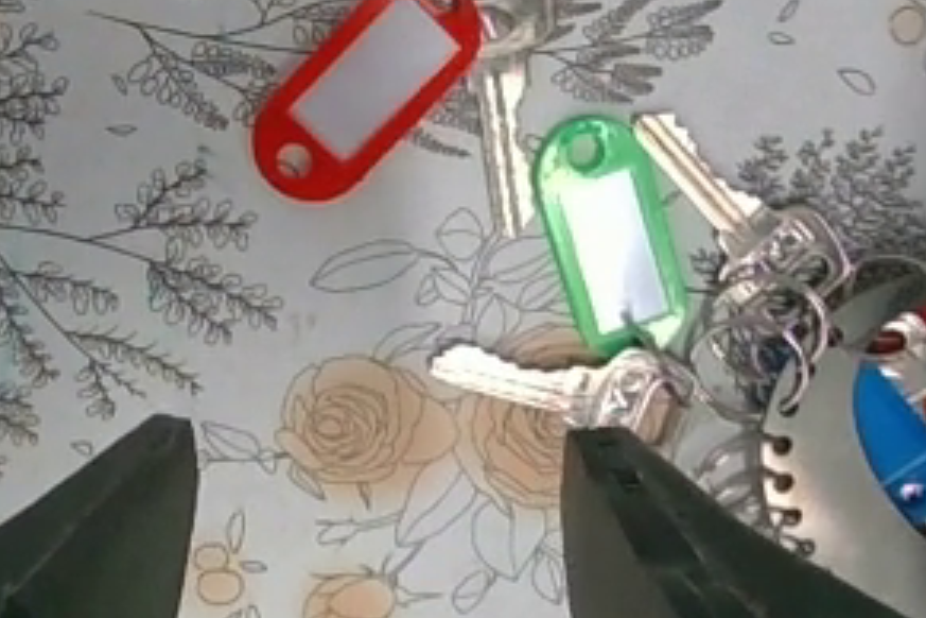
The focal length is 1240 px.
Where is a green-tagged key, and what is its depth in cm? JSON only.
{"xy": [596, 176], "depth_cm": 23.3}
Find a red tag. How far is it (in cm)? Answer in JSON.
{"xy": [399, 55], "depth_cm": 22.1}
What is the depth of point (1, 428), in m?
0.230
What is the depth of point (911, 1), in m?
0.235
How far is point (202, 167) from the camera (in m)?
0.224
